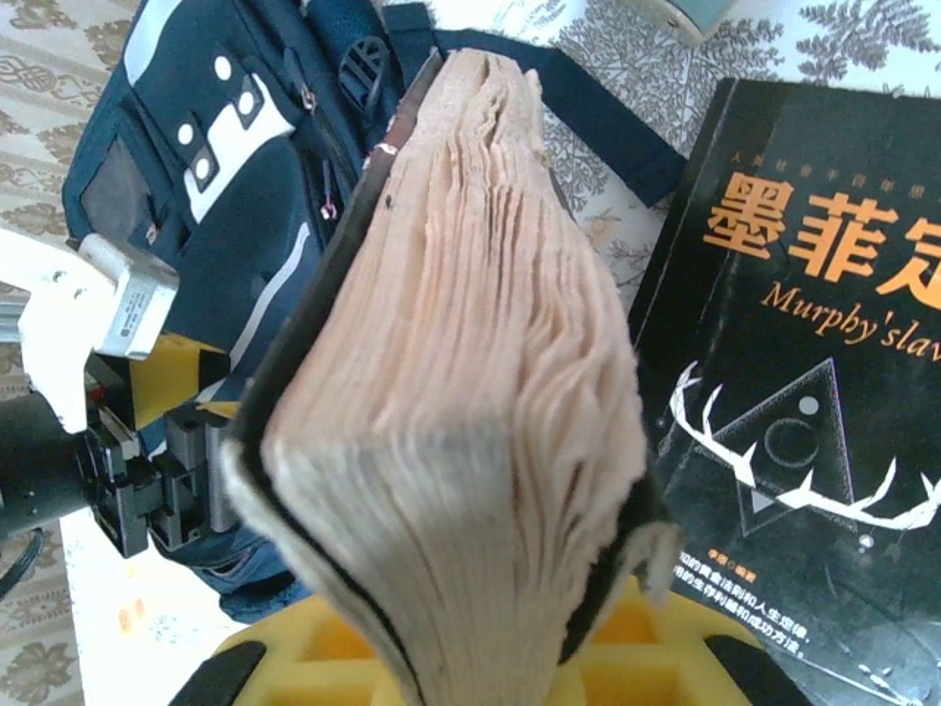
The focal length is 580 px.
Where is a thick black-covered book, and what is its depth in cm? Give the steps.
Pixel: (456, 340)
Edge pixels: (224, 478), (627, 329)
Apparent span = √((627 − 224)² + (478 − 329)²) = 430 px
Physical span ≈ 4.4 cm
Distance from the camera = focal length × physical span / apparent span = 580 × 4.4 / 430 = 5.9 cm
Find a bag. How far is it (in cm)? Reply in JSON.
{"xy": [219, 133], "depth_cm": 38.7}
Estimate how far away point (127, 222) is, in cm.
45.7
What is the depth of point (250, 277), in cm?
33.7
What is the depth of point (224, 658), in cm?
6.0
